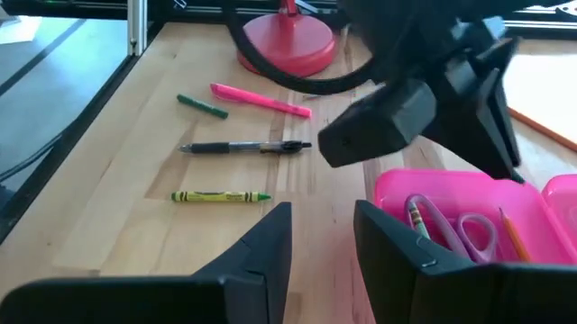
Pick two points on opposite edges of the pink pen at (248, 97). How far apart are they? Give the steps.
Real size: about 13.0 cm
Edge pixels: (211, 89), (310, 111)
Apparent size = sqrt((310 - 211)^2 + (111 - 89)^2) = 101 px
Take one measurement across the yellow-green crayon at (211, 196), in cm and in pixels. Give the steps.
Real size: about 9.2 cm
Edge pixels: (171, 196), (270, 197)
Apparent size = sqrt((270 - 171)^2 + (197 - 196)^2) = 99 px
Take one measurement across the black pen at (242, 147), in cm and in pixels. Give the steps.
Real size: about 13.8 cm
Edge pixels: (180, 147), (310, 147)
Apparent size = 310 - 180 = 130 px
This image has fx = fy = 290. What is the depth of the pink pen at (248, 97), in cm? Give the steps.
Depth = focal length * real size / apparent size = 290 * 13.0 / 101 = 37.3 cm
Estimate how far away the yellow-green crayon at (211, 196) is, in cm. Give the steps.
Depth = focal length * real size / apparent size = 290 * 9.2 / 99 = 26.9 cm
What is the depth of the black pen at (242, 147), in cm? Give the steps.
Depth = focal length * real size / apparent size = 290 * 13.8 / 130 = 30.8 cm
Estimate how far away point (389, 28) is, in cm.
15.6
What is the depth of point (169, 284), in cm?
3.5
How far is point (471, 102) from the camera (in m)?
0.160
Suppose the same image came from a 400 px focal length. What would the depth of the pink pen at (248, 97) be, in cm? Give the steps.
Depth = focal length * real size / apparent size = 400 * 13.0 / 101 = 51.5 cm
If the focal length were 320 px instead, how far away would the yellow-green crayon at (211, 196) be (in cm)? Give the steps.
Depth = focal length * real size / apparent size = 320 * 9.2 / 99 = 29.7 cm
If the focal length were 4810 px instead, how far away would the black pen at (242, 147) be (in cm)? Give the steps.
Depth = focal length * real size / apparent size = 4810 * 13.8 / 130 = 510.6 cm
